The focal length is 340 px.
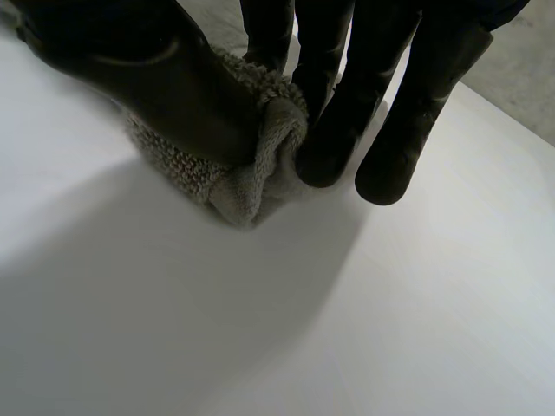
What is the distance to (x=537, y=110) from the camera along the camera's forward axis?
536 millimetres

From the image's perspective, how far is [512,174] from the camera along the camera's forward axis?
1.417 ft

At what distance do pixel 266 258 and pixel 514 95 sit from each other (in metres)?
0.539

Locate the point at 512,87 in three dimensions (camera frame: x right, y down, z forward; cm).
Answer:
(37.8, -18.7, 53.7)

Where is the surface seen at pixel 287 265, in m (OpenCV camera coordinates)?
(0.009, 0.042, 0.236)

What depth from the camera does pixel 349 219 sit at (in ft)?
0.917

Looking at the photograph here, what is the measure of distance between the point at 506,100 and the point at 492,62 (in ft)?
0.215

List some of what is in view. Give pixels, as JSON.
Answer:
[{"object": "towel", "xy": [261, 173]}]

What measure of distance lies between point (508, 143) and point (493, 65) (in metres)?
0.144

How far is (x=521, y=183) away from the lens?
0.427 meters

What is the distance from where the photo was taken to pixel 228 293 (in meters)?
0.211

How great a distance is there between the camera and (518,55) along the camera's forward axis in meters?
0.516

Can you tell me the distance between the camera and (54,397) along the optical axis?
6.16 inches

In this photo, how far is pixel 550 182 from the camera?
1.514 feet
